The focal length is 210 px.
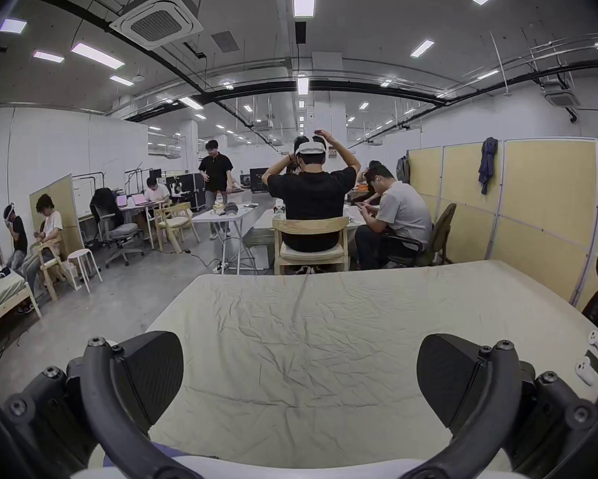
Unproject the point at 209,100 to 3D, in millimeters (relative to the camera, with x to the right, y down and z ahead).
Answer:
(-2800, -4249, 5096)

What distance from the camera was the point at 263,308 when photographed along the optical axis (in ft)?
2.67

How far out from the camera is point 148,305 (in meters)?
1.51

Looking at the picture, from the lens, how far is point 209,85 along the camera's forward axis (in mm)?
4827

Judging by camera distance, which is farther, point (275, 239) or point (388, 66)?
point (388, 66)

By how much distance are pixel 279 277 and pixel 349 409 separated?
0.75 metres

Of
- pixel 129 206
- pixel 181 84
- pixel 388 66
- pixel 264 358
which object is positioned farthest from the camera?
pixel 388 66

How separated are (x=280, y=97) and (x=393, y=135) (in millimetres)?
5095

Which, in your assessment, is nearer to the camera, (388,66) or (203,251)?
(203,251)

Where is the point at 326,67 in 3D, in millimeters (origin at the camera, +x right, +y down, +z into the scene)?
(868, -5454, 5113)

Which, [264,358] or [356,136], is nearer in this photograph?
[264,358]

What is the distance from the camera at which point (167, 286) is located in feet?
6.10

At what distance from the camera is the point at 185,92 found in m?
5.04

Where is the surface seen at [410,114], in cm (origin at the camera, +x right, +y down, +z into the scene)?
(498.3, -554.2, 731.8)

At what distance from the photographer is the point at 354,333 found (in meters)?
0.65

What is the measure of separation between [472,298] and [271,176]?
4.346 ft

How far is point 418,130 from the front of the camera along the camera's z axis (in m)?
2.76

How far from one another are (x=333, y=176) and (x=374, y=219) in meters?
0.53

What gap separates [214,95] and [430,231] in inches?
260.28

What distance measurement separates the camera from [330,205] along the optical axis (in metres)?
1.27

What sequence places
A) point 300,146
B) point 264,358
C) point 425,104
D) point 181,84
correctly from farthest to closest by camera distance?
1. point 425,104
2. point 181,84
3. point 300,146
4. point 264,358

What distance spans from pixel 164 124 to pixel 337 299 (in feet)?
28.92

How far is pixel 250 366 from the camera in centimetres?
53.0
